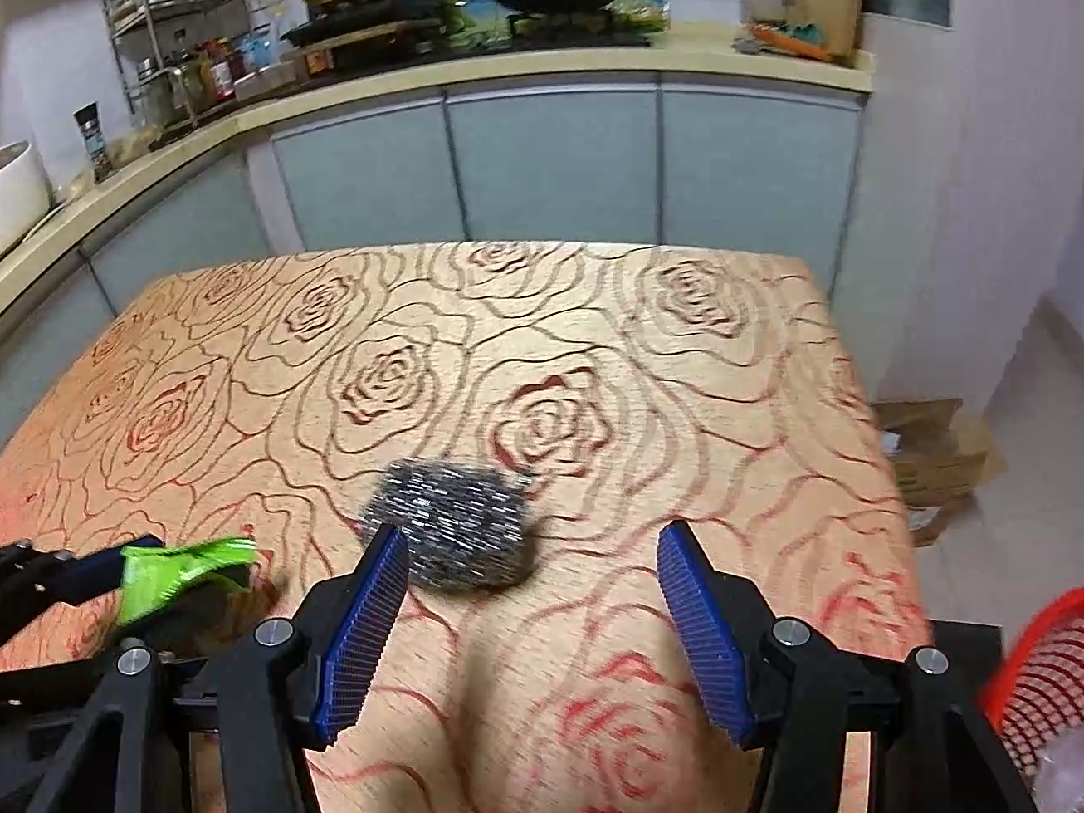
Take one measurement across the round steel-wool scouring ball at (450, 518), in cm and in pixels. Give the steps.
Physical span ≈ 4.5 cm
Edge pixels: (438, 592), (459, 464)
Span in pixels = √((459 − 438)² + (592 − 464)²) = 130 px
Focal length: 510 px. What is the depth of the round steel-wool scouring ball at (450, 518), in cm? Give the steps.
Depth = focal length × physical span / span in pixels = 510 × 4.5 / 130 = 17.7 cm
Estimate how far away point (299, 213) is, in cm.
91.5
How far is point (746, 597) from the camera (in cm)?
8.6
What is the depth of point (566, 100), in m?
0.734
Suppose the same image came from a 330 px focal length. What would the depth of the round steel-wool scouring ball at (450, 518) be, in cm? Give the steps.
Depth = focal length × physical span / span in pixels = 330 × 4.5 / 130 = 11.4 cm
